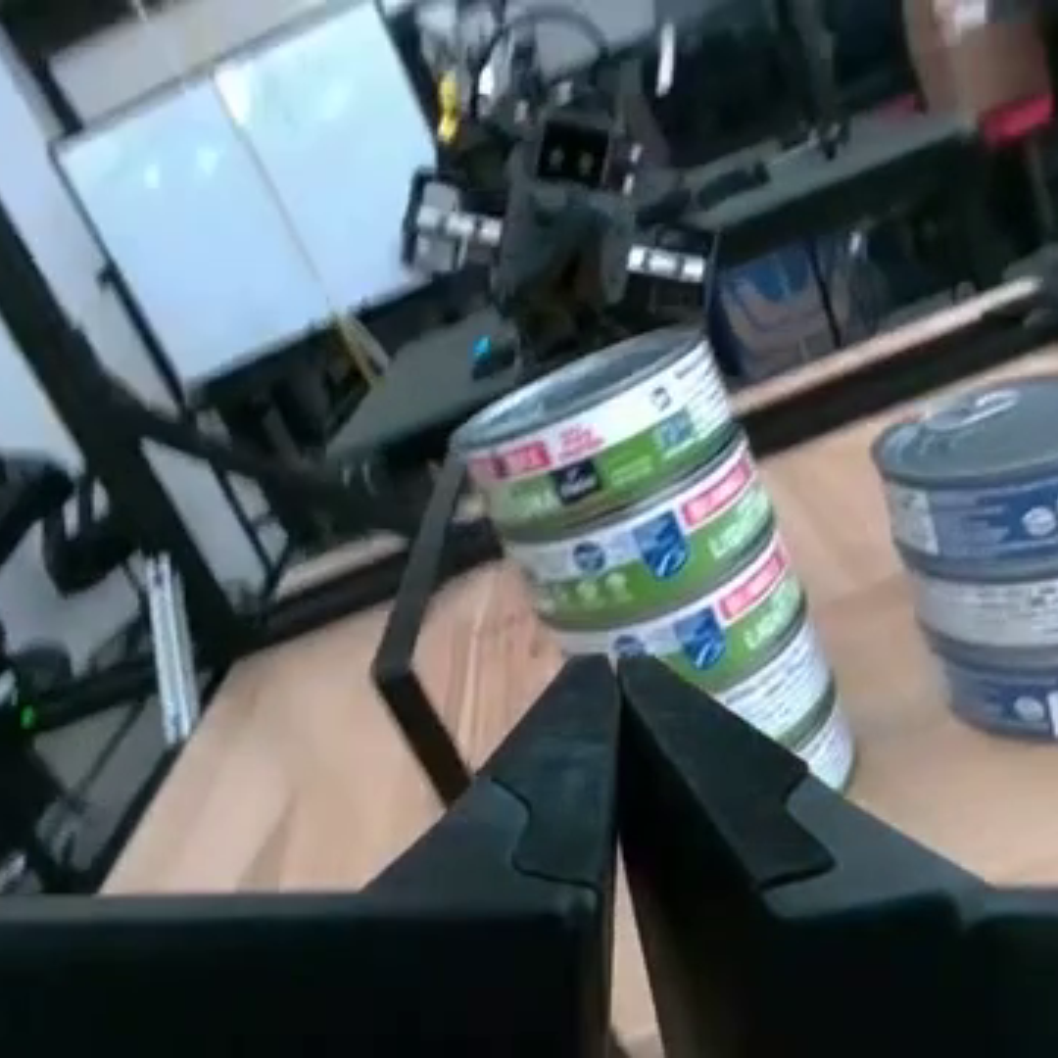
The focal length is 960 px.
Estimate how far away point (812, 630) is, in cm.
31.3
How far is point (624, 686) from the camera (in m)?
0.095
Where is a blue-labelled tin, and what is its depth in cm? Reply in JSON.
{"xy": [1027, 471], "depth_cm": 26.9}
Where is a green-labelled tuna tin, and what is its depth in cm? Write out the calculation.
Location: (603, 430)
Edges: (480, 489), (721, 379)
Size in the image = √((721 - 480)² + (489 - 379)²) = 265 px
Actual size ≈ 7.9 cm
Distance = focal length × actual size / size in the image = 960 × 7.9 / 265 = 28.6 cm
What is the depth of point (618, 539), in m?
0.275
